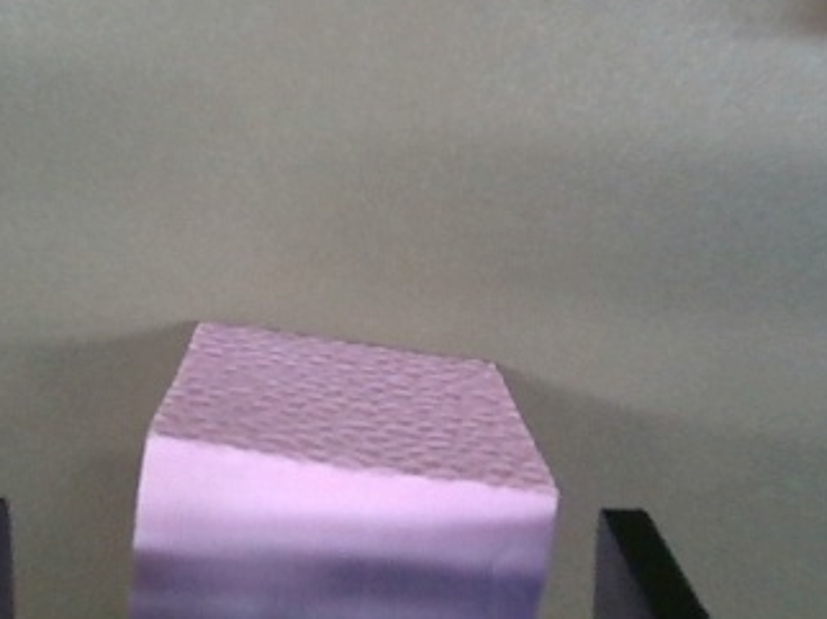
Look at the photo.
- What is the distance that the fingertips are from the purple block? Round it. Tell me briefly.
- Close to 4 centimetres.
